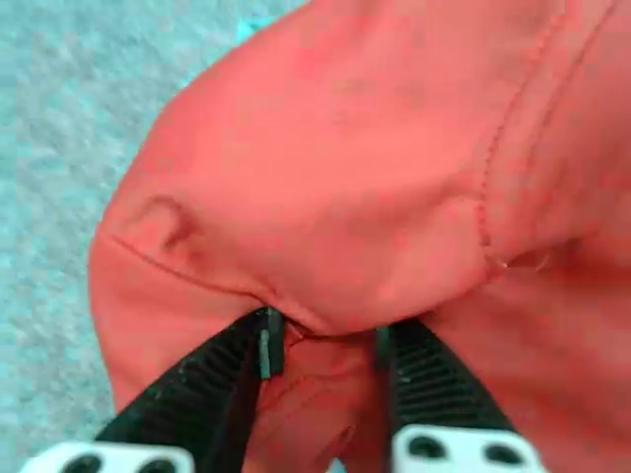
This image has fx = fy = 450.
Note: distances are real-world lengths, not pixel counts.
[request] Tell me how far it is between pixel [460, 401] and pixel [313, 376]. Round it.
[reply] 0.05m
[request] How far does pixel [460, 401] lie from the point of view of this shot? Round it.
[reply] 0.09m from the camera.
[request] farther from camera: pixel [487, 427] or pixel [227, 304]?
[reply] Pixel [227, 304] lies farther out.
